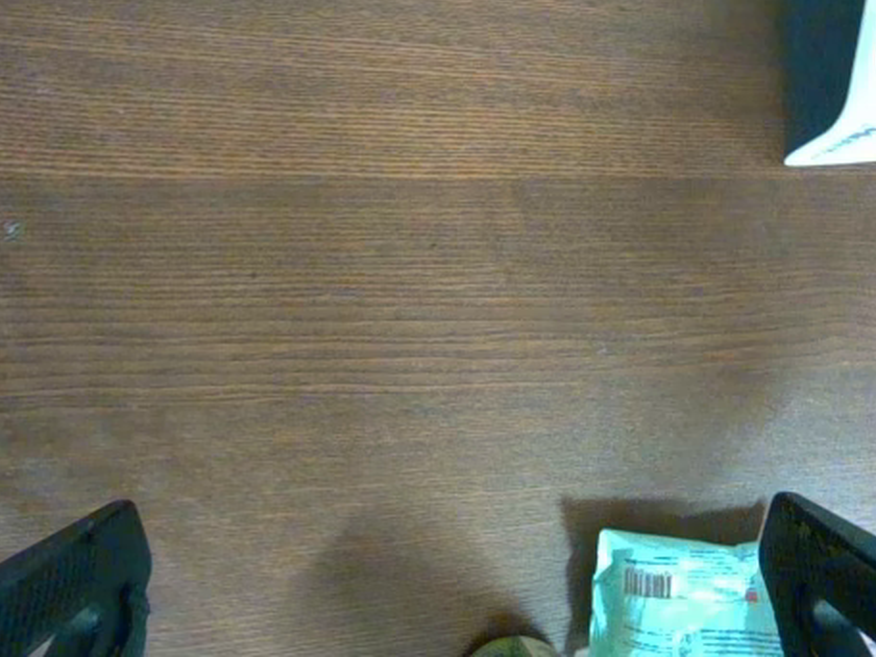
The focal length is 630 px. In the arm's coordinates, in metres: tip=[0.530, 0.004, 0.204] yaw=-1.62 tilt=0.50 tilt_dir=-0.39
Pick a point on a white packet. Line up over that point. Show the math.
White packet: pixel (681, 598)
Going straight down, the gripper lands at: (379, 385)
Error right in the image ≈ 0.147 m
Error up in the image ≈ -0.103 m
Image right, in the arm's axes = (cos(yaw), sin(yaw)) = (cos(-1.62), sin(-1.62)) = (-0.049, -0.999)
Image up, in the arm's axes = (-sin(yaw), cos(yaw)) = (0.999, -0.049)
Move = error right × image right + error up × image up = 0.147 × (-0.049, -0.999) + (-0.103) × (0.999, -0.049) = (-0.110, -0.142) m
New position = tip + move = (0.530, 0.004) + (-0.110, -0.142) = (0.420, -0.138) m
Distance to move = √((-0.110)² + (-0.142)²) = 0.180 m
Already lined up (within 0.02 m)? 0.180 ≥ 0.02, so no
